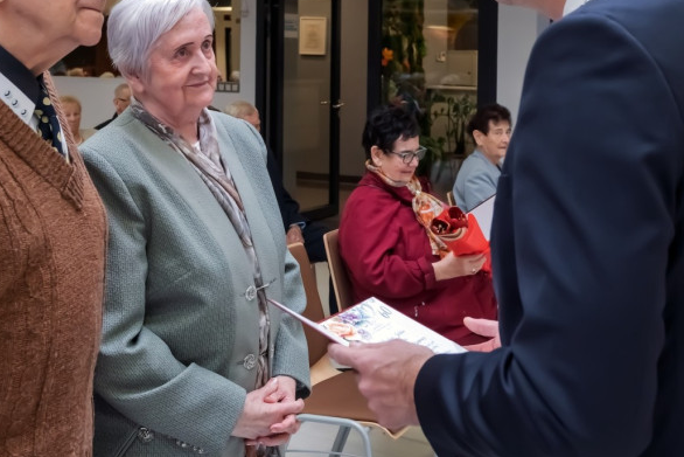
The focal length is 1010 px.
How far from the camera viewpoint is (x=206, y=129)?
7.07 feet

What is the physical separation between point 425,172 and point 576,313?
8.11 metres

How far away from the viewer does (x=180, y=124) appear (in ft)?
6.78

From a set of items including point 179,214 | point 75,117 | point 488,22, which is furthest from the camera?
point 488,22

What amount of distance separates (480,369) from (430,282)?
250 cm

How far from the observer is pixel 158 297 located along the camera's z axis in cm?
190

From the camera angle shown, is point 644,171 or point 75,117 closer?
point 644,171

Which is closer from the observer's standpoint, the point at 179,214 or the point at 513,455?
the point at 513,455

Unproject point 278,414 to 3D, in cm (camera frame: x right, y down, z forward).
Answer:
(-13, 37, 201)

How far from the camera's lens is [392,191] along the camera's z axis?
11.8ft

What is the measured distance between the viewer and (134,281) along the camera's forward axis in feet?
6.02

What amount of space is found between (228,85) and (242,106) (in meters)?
4.24

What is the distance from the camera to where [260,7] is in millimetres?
9685

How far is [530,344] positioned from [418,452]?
3501mm

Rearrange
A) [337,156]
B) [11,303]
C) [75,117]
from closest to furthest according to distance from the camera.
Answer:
[11,303]
[75,117]
[337,156]

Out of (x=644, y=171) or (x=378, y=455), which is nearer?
(x=644, y=171)

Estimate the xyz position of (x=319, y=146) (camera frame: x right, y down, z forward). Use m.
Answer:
(-0.24, -0.85, 10.49)

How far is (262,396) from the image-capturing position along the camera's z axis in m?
2.00

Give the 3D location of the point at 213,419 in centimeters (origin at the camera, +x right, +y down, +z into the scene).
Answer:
(-24, 35, 189)

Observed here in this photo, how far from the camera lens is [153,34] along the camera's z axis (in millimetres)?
2020

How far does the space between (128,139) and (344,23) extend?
1102 centimetres

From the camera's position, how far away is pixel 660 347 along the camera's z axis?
1010mm

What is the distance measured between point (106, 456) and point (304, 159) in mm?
8457
